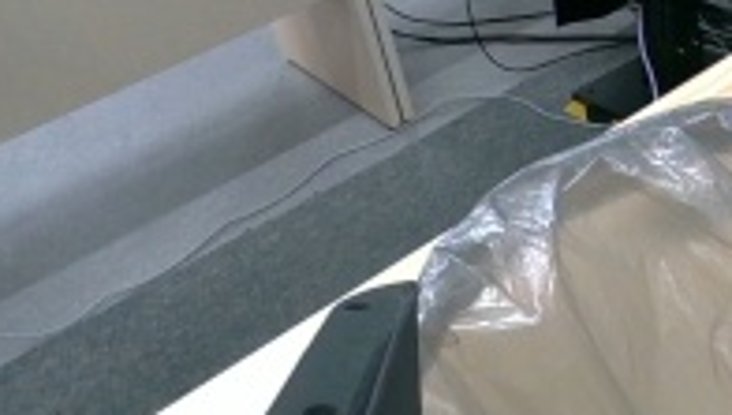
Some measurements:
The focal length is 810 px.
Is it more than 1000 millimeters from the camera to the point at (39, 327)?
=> yep
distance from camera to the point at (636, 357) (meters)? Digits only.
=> 0.189
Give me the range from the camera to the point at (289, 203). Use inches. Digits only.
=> 68.2
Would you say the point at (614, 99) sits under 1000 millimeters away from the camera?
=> nope
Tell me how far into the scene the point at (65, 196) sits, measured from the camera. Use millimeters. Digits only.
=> 2001
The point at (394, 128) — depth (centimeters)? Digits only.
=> 185.2
